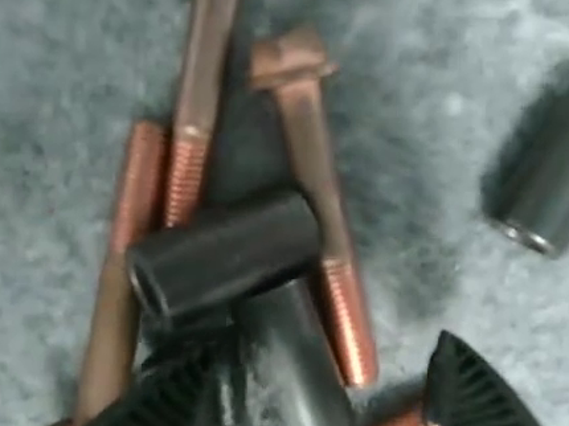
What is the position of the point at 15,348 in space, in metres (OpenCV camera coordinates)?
(-0.055, 0.028, 0.121)

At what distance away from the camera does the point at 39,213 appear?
0.12 m

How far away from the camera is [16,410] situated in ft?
0.40

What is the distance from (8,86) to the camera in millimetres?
117

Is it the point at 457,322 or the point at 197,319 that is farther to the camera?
the point at 457,322

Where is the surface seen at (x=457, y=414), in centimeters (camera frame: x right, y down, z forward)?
(2.8, 3.3, 9.7)

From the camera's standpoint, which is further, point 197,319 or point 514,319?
point 514,319

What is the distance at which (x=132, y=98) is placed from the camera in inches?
4.67

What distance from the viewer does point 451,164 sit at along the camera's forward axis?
4.88 inches

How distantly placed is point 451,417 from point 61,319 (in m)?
0.08

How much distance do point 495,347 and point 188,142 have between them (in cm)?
7.8

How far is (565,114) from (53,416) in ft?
0.40

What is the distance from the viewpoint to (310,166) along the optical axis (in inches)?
4.46

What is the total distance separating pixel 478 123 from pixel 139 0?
0.235 feet

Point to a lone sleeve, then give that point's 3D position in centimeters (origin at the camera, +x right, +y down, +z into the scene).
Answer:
(567,166), at (5.5, -0.9, 11.6)

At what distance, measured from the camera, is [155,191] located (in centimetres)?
11.4

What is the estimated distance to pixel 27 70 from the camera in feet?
0.38
